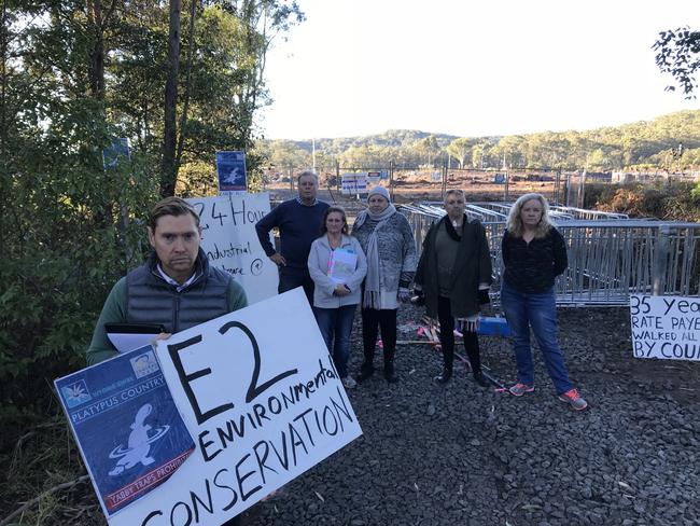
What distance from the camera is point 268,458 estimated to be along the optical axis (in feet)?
6.72

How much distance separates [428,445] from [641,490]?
1365mm

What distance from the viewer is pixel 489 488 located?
300 cm

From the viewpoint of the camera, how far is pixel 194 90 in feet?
26.7

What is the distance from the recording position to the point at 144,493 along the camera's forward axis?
1.67 m

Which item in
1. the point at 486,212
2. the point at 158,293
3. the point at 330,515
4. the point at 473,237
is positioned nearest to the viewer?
the point at 158,293

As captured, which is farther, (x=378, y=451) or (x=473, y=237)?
(x=473, y=237)

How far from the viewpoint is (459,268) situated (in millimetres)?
4180

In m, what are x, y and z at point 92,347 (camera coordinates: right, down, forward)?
(-1.03, 0.34, 1.87)

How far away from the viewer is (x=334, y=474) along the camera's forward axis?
10.3ft

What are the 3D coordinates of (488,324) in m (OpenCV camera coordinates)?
(1.71, 0.77, 5.82)

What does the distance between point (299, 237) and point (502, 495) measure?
2.63 m

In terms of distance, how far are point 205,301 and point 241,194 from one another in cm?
414

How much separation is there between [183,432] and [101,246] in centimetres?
173

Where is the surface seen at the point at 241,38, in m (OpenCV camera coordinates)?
(-4.09, -8.48, 17.73)

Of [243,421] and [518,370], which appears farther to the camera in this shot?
[518,370]

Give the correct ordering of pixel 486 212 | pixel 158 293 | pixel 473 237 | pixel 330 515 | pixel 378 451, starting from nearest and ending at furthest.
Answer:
pixel 158 293, pixel 330 515, pixel 378 451, pixel 473 237, pixel 486 212

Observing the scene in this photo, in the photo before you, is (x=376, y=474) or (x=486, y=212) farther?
(x=486, y=212)

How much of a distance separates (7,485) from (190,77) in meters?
6.84

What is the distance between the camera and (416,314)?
6.95 m

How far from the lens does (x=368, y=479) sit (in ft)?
10.2

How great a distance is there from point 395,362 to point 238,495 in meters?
3.31

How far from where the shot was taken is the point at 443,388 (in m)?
4.41
